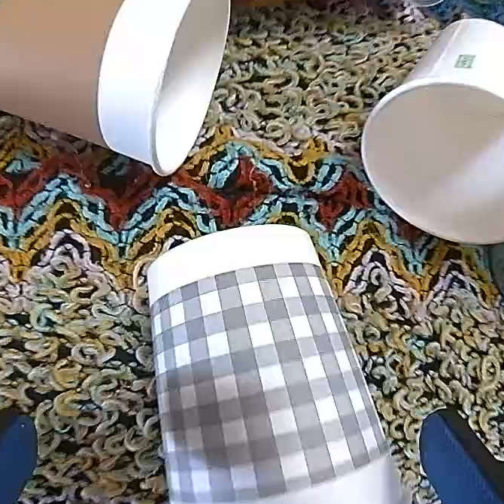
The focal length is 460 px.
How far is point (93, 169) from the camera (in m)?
0.170
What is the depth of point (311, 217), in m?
0.183
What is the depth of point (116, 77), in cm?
11.6
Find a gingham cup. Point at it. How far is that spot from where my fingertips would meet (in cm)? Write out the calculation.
Where the fingertips would meet: at (225, 401), depth ≈ 13.1 cm
Gingham cup: at (280, 469), depth ≈ 10.0 cm
Ahead = object depth - fingertip depth = 10.0 - 13.1 = -3.1 cm
Right of the fingertips ≈ 1.3 cm
Down from the fingertips ≈ 0.8 cm
Distance = √(ahead² + right² + down²) = √((-3.1)² + 1.3² + 0.8²) = 3.5 cm
